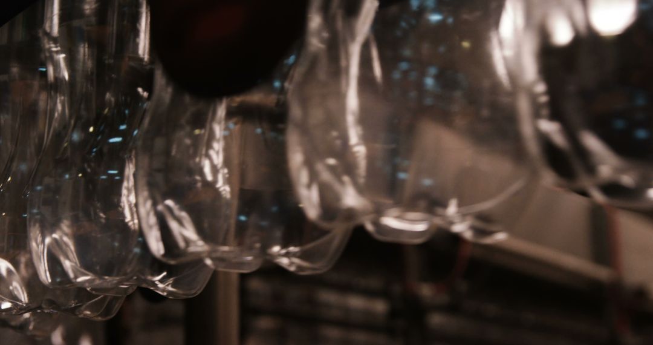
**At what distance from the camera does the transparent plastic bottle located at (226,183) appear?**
46.0 cm

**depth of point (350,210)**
41.8 cm

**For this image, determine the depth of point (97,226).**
49.6 cm

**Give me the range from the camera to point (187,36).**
39.4 cm

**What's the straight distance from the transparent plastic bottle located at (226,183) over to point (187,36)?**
8.4 cm

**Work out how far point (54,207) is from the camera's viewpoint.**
50.1 cm

